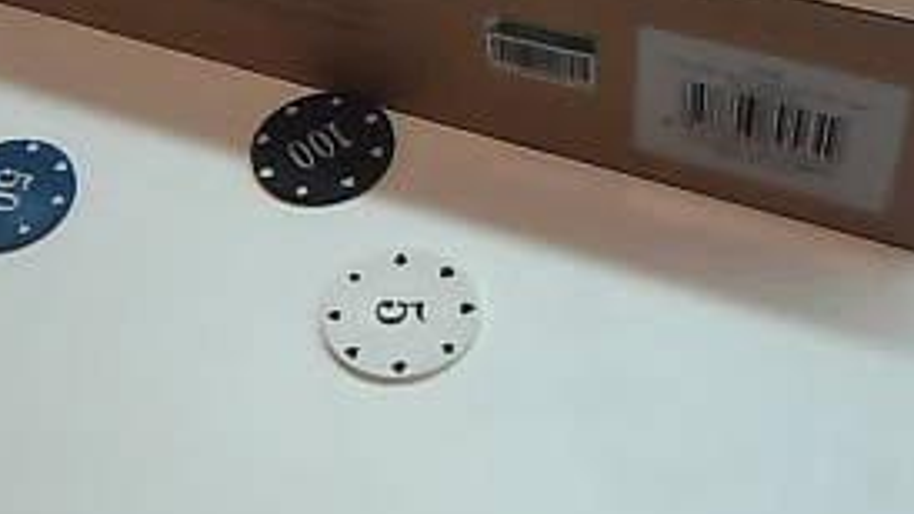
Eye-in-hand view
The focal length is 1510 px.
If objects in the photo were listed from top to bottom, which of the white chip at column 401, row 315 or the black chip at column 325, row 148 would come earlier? The black chip.
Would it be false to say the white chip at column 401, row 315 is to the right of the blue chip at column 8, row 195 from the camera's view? No.
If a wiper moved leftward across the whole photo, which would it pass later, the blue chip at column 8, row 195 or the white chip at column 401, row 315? The blue chip.
